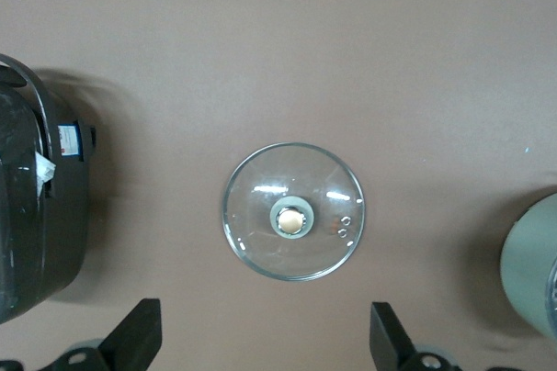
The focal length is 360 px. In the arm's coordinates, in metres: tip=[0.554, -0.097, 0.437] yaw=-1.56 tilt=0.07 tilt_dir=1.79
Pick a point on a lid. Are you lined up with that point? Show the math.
Lid: at (292, 205)
Where the gripper would land: (300, 199)
Error right in the image ≈ -0.012 m
Error up in the image ≈ -0.008 m
Image right, in the arm's axes = (cos(yaw), sin(yaw)) = (cos(-1.56), sin(-1.56)) = (0.011, -1.000)
Image up, in the arm's axes = (-sin(yaw), cos(yaw)) = (1.000, 0.011)
Move = error right × image right + error up × image up = -0.012 × (0.011, -1.000) + (-0.008) × (1.000, 0.011) = (-0.008, 0.012) m
Goal = tip + move = (0.554, -0.097) + (-0.008, 0.012) = (0.546, -0.085) m
Distance to move = √((-0.008)² + 0.012²) = 0.014 m
Lined up (within 0.02 m)? 0.014 < 0.02, so yes
